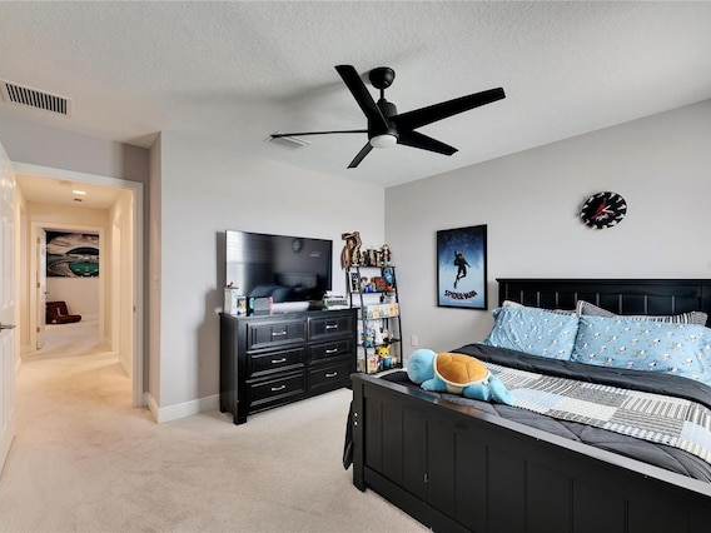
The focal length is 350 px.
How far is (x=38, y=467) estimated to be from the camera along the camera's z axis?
91.8 inches

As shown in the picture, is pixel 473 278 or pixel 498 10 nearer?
pixel 498 10

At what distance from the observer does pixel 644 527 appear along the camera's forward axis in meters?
1.10

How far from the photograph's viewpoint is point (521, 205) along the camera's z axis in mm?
3691

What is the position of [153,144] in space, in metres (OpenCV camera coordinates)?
(-1.95, -1.18, 3.38)

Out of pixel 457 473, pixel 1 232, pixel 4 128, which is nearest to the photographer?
pixel 457 473

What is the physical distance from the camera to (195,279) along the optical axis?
3.33m

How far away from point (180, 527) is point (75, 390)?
2.96 metres

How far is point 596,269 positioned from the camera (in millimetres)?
3161

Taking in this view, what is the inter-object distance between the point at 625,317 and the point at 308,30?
3012mm

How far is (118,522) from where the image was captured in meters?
1.84

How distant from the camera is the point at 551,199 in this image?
3473 mm

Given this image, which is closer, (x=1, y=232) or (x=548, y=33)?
(x=548, y=33)

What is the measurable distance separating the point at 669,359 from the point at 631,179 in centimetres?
158

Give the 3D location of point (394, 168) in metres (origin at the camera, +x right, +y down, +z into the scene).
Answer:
(0.46, -1.17, 4.20)

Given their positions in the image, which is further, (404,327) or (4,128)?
(404,327)

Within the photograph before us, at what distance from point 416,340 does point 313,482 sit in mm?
2705

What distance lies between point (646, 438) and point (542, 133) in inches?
106

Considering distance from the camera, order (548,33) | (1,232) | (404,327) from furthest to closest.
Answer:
(404,327)
(1,232)
(548,33)

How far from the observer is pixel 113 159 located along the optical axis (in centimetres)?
330

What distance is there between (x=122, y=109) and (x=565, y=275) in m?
4.04

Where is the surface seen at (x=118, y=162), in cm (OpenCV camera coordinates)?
(-225, -99, 333)

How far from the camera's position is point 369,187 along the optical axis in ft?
16.2
